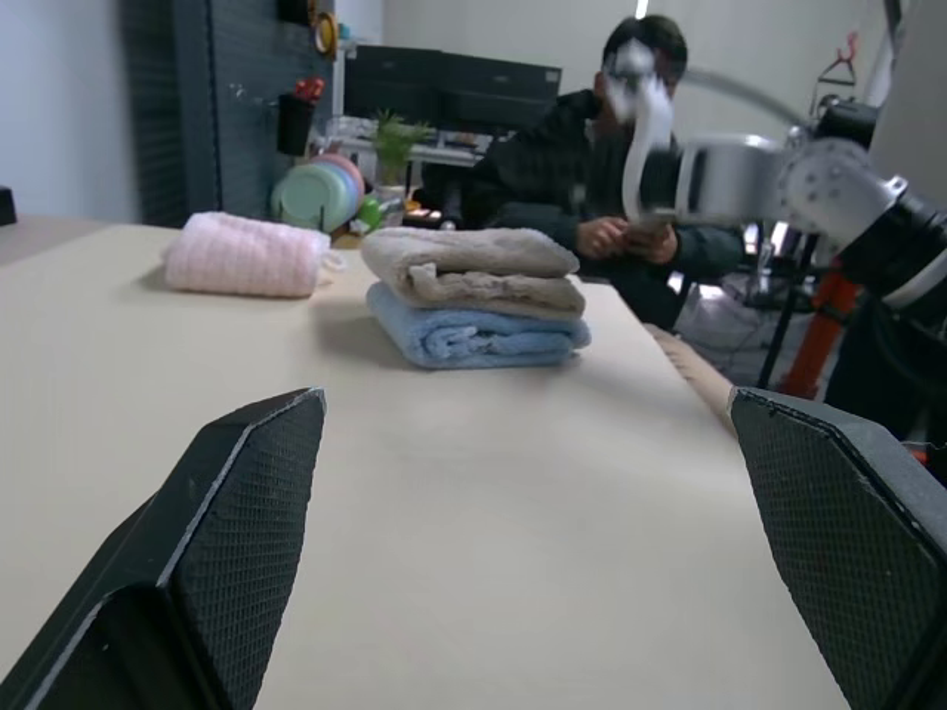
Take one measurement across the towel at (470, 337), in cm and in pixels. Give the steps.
Physical size: about 15.4 cm
Edges: (379, 320), (571, 356)
Apparent size = sqrt((571 - 379)^2 + (356 - 320)^2) = 195 px
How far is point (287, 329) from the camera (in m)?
0.47
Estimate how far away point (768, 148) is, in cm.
36.9
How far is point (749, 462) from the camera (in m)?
0.10
